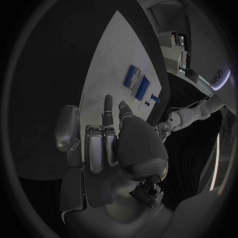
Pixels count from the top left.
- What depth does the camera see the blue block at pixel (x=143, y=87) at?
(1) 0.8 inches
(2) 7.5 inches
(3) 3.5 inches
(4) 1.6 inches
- 2
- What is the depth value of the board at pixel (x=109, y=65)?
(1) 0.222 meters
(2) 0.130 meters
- 2
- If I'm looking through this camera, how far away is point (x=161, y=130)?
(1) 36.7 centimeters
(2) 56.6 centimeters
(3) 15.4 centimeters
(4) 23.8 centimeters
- 1
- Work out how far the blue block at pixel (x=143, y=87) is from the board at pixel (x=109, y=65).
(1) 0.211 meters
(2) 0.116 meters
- 2
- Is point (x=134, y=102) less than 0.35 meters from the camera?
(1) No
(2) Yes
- 2
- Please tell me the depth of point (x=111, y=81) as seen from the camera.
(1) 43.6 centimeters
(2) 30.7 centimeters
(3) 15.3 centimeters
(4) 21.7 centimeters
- 3
